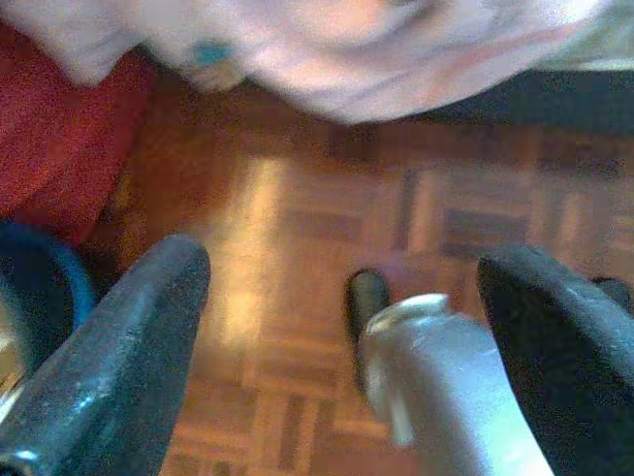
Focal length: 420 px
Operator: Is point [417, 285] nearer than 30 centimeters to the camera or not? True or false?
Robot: False
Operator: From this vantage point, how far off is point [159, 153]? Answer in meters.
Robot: ~0.670 meters
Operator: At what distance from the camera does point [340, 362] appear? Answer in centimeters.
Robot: ~66.0 centimeters
